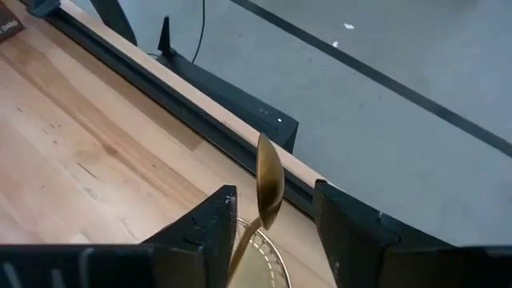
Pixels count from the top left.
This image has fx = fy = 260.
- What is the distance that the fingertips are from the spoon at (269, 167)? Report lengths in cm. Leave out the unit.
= 1.0
